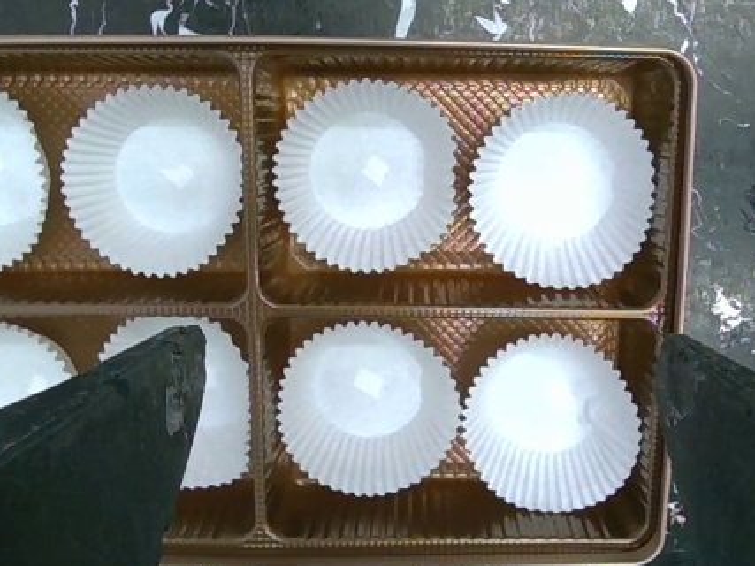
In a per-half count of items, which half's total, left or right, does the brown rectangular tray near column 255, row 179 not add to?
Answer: right
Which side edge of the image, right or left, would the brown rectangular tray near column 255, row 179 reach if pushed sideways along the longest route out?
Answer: right
